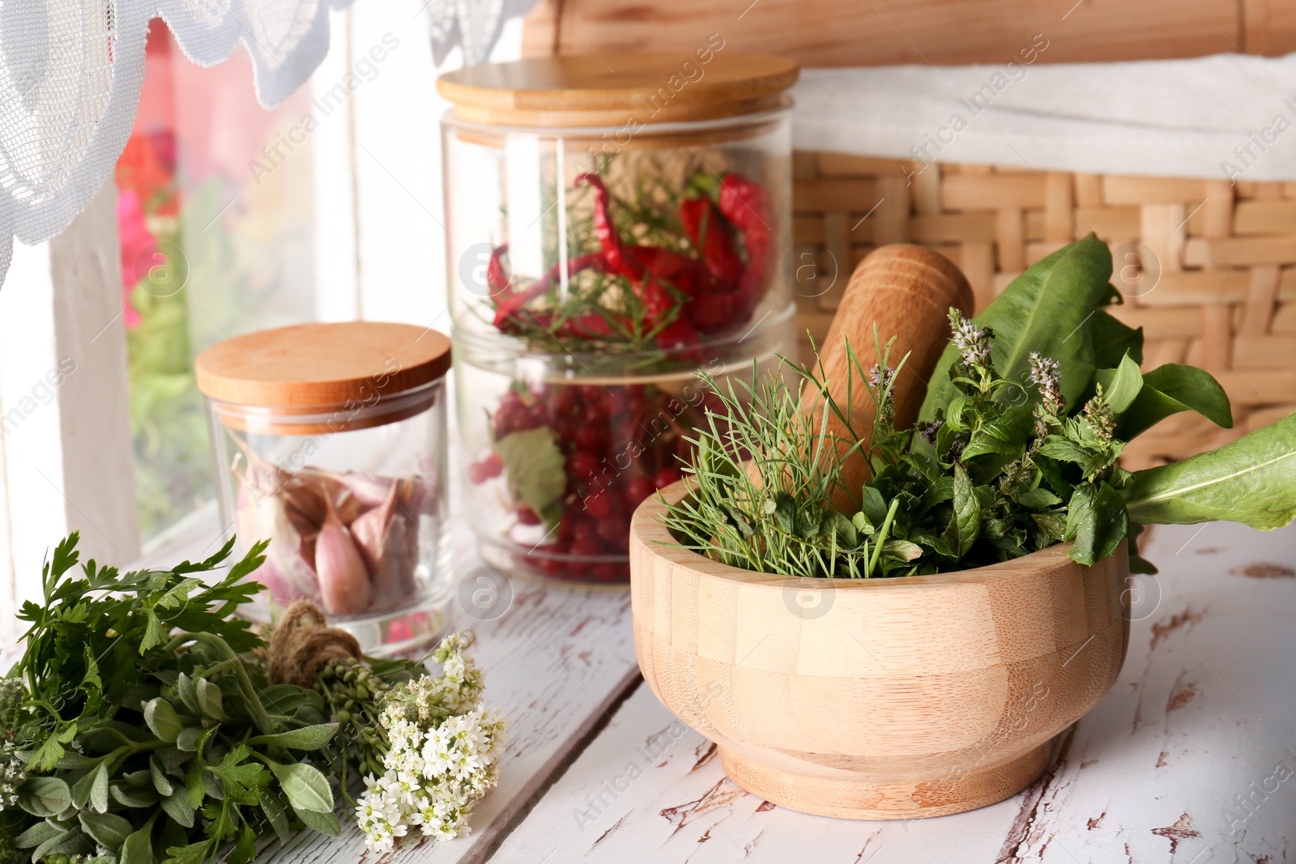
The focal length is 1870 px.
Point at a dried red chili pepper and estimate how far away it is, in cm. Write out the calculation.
Pixel: (749, 224)
Edges: (739, 174), (760, 289)
Span in pixels = √((760 - 739)² + (289 - 174)²) = 117 px
Actual span ≈ 3.8 cm
Depth = focal length × actual span / span in pixels = 1870 × 3.8 / 117 = 60.7 cm
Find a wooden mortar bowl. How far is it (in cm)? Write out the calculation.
Pixel: (875, 670)
Edges: (638, 654), (1112, 682)
Span in pixels = √((1112 - 638)² + (682 - 654)²) = 475 px
Actual span ≈ 11.3 cm
Depth = focal length × actual span / span in pixels = 1870 × 11.3 / 475 = 44.5 cm
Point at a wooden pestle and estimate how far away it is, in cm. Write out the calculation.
Pixel: (897, 313)
Edges: (835, 505), (923, 248)
Span in pixels = √((923 - 835)² + (505 - 248)²) = 272 px
Actual span ≈ 7.7 cm
Depth = focal length × actual span / span in pixels = 1870 × 7.7 / 272 = 52.9 cm
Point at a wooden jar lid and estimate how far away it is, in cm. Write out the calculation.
Pixel: (619, 88)
Edges: (445, 96), (795, 80)
Span in pixels = √((795 - 445)² + (96 - 80)²) = 350 px
Actual span ≈ 11.1 cm
Depth = focal length × actual span / span in pixels = 1870 × 11.1 / 350 = 59.3 cm
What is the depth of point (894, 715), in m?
0.438
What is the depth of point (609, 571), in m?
0.610
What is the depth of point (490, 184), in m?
0.607
